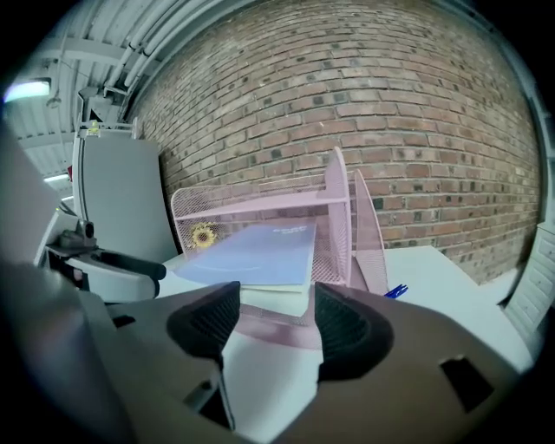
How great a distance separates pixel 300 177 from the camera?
0.474 meters

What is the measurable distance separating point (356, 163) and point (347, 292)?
0.471m

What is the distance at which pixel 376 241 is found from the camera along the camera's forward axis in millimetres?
219

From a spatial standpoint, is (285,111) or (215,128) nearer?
(285,111)

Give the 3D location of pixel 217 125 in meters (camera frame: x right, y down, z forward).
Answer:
(-0.292, -0.467, 0.528)

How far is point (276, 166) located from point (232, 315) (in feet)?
1.637

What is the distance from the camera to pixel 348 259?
10.9 centimetres

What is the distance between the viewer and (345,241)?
111 mm

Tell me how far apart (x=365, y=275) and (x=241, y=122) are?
717 mm

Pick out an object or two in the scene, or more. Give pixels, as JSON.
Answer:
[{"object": "blue pen", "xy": [395, 290]}]

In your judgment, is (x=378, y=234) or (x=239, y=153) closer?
(x=378, y=234)

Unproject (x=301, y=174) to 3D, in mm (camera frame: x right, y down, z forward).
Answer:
(91, -171, 470)

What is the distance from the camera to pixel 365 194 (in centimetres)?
26.7

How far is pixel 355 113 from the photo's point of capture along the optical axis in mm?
345

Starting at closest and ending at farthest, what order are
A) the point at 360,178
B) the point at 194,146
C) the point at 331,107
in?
the point at 360,178 < the point at 331,107 < the point at 194,146

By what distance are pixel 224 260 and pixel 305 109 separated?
55.3 cm

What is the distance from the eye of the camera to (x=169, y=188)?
0.760 meters

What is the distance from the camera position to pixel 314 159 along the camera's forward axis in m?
0.440
